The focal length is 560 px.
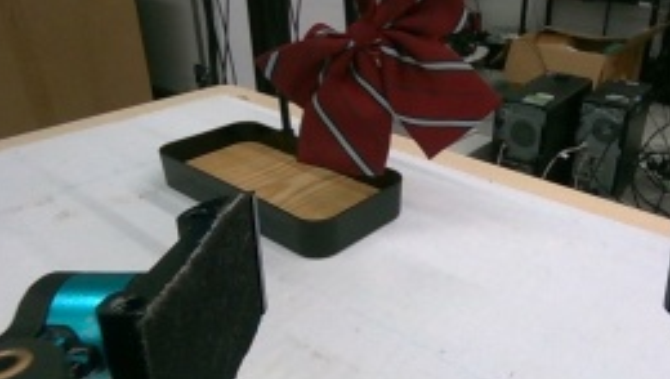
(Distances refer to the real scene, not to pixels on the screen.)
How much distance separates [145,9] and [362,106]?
7.775 ft

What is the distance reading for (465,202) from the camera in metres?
0.437

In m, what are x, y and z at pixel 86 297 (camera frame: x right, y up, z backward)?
(-0.033, -0.015, -0.080)

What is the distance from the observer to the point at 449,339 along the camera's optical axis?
0.300 m

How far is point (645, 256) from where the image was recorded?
355 mm

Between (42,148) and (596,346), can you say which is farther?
(42,148)

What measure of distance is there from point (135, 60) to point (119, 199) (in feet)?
5.663

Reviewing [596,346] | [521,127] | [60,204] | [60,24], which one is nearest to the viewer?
[596,346]

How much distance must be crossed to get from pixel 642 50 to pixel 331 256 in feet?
8.699

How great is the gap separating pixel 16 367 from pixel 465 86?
1.064ft

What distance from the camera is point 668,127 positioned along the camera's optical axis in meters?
2.290

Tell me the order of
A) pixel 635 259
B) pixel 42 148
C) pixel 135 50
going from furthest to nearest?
pixel 135 50, pixel 42 148, pixel 635 259

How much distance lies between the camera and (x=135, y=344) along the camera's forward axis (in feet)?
0.217

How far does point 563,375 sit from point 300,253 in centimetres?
18.5

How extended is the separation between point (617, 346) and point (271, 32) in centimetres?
129.4

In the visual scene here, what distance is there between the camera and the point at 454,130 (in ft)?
1.195

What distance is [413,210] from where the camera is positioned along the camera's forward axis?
1.413 feet

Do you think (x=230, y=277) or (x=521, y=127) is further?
(x=521, y=127)

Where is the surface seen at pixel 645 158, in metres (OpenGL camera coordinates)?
(1.103, 0.111, -1.867)

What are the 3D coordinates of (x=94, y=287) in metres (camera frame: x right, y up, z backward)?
(-0.033, -0.014, -0.082)

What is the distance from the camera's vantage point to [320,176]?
0.474 m

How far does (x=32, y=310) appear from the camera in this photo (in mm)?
80

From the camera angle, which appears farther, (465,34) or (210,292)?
(465,34)
